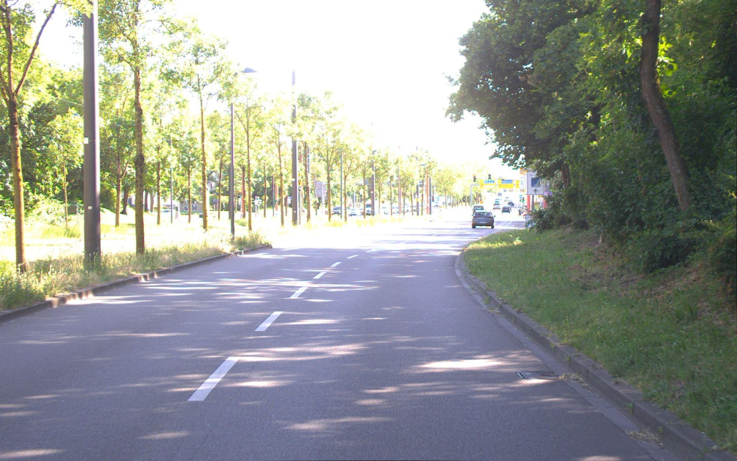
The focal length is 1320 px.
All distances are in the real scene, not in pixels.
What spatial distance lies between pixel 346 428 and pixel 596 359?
4.00 meters

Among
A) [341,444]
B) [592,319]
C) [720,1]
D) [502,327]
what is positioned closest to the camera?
[341,444]

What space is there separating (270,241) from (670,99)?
30.2 metres

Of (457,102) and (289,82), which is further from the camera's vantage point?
(289,82)

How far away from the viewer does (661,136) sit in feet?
61.8

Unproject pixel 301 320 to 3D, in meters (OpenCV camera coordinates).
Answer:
(-0.89, 1.28, 18.01)

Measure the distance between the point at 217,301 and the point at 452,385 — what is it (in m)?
9.98

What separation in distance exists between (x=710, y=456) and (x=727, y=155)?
47.9 feet

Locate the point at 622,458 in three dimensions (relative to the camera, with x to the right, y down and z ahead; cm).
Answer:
(161, 146, 829)

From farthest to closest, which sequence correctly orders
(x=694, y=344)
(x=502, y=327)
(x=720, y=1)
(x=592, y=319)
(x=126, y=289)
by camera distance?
1. (x=720, y=1)
2. (x=126, y=289)
3. (x=502, y=327)
4. (x=592, y=319)
5. (x=694, y=344)

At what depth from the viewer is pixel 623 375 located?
36.1ft

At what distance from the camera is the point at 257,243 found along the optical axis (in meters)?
44.4

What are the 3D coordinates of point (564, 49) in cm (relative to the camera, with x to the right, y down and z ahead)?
(514, -452, 3401)

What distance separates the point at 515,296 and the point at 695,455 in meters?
12.6

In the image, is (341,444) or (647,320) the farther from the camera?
(647,320)

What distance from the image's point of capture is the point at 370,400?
34.7ft

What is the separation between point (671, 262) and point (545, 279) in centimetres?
428

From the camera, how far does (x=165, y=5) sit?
29.9 meters

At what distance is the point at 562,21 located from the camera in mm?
38161

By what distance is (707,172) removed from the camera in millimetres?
18611

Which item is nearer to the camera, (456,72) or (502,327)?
(502,327)

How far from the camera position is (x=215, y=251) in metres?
35.9

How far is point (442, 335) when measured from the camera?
16.1m
